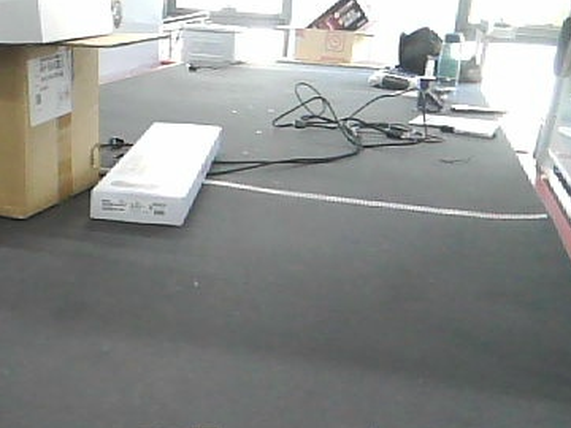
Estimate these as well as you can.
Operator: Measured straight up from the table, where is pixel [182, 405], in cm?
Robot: 0.0
